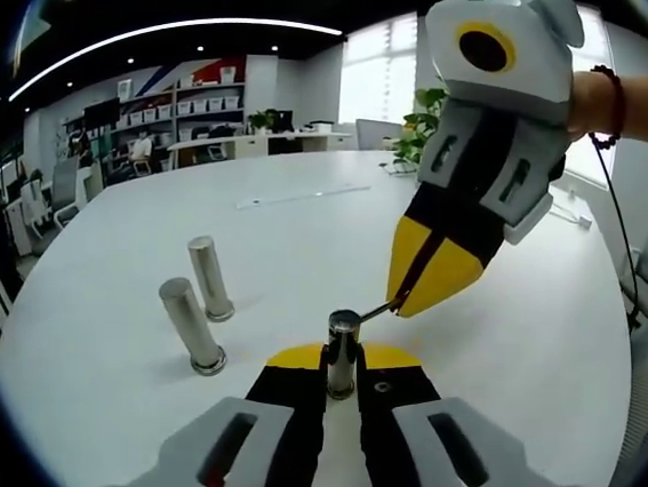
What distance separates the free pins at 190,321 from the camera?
Approximately 0.11 m.
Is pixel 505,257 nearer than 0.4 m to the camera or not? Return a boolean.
True
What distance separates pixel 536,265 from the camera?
Close to 0.24 m.
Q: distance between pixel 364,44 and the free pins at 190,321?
Close to 4.72 m.
